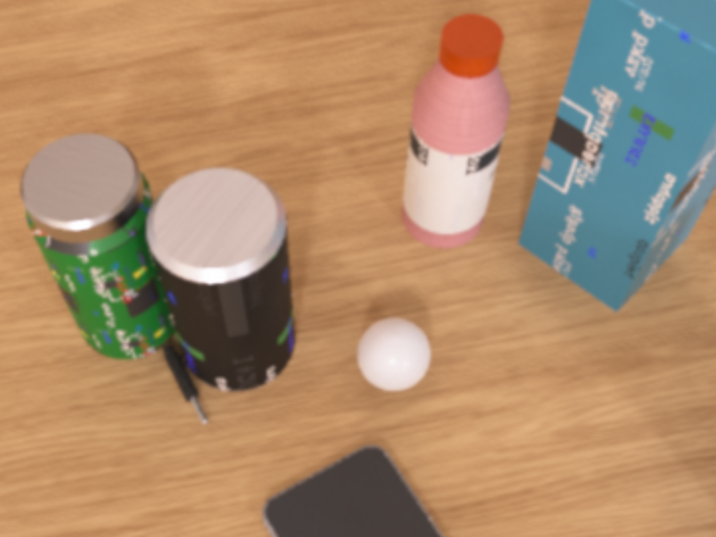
the can at (225, 276) camera distance: 42.4 cm
distance the box at (663, 96) to the jar at (98, 242): 26.3 cm
the point at (4, 131) z distance from camera: 62.6 cm
the point at (381, 84) range from camera: 65.3 cm
the can at (225, 276) to the plug at (183, 381) straight line: 11.6 cm
